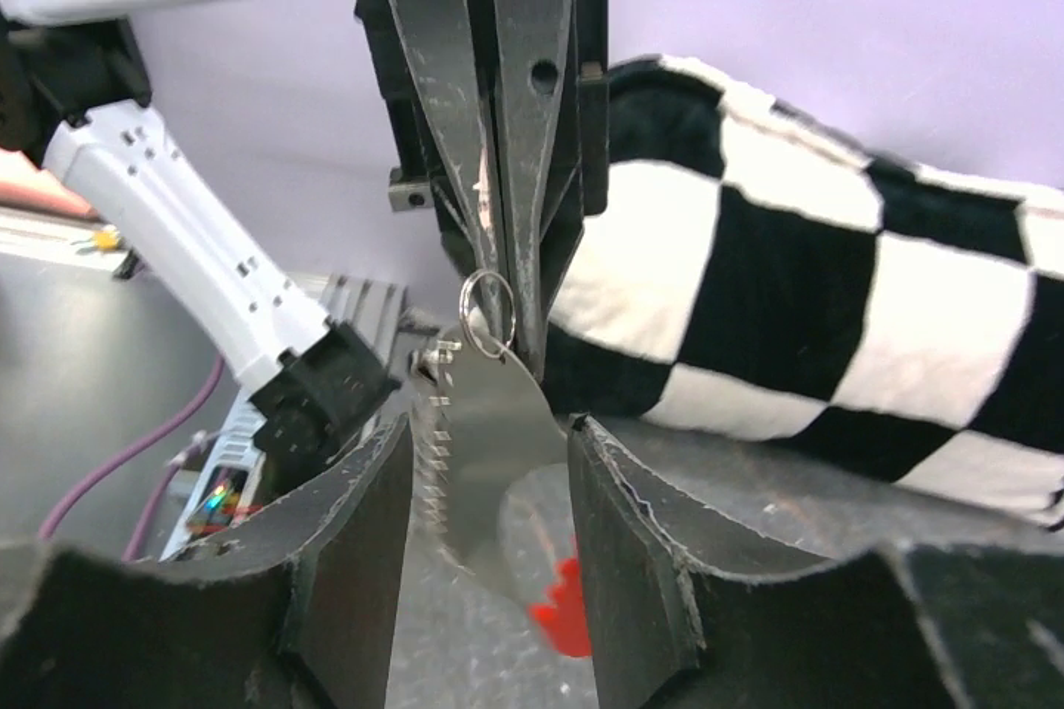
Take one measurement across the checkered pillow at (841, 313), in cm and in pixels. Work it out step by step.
Actual span ~ 28.6 cm
Endpoints: (809, 453), (879, 155)
Span in the image = sqrt((879 - 809)**2 + (453 - 155)**2) = 306 px
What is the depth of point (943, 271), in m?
0.54
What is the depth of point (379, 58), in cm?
19.0
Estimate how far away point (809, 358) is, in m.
0.55
